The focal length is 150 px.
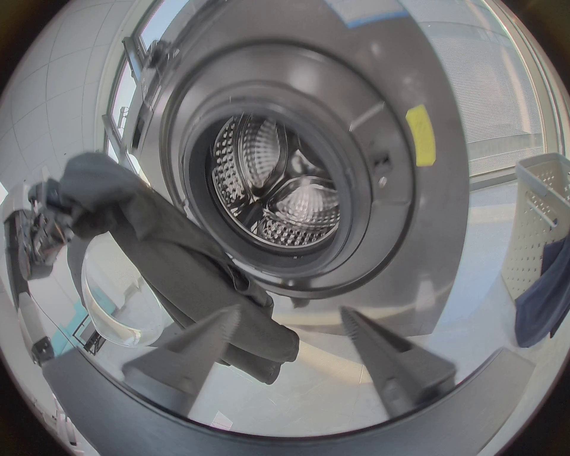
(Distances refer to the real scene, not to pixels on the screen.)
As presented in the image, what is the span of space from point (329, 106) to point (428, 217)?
0.162m

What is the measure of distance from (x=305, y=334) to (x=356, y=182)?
1.704 feet

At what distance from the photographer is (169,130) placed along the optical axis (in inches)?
8.31

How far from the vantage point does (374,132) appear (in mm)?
122

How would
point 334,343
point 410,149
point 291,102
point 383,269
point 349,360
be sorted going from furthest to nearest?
1. point 334,343
2. point 349,360
3. point 383,269
4. point 291,102
5. point 410,149

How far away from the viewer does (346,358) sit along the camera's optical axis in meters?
0.338

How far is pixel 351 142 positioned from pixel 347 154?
0.013 m

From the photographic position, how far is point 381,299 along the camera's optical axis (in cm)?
24.3

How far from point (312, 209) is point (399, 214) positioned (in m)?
0.379

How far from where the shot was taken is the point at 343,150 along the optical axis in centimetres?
14.4

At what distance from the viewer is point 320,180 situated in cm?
46.2

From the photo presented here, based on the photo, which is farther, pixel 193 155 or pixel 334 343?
pixel 334 343

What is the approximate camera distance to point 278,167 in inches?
19.10

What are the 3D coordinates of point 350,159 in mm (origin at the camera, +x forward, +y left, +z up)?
(147, -67, 71)

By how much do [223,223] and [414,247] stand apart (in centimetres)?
37.8

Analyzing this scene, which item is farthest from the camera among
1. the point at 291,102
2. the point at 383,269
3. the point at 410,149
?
the point at 383,269

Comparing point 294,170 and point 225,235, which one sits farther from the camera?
point 294,170

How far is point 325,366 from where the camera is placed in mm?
344

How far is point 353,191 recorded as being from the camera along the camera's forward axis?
163 mm

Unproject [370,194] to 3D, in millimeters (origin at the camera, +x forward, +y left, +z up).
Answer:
(160, -96, 37)

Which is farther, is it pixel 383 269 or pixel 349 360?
pixel 349 360

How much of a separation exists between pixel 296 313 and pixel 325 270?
24.3 cm

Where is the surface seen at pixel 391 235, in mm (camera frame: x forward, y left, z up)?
(174, -135, -11)
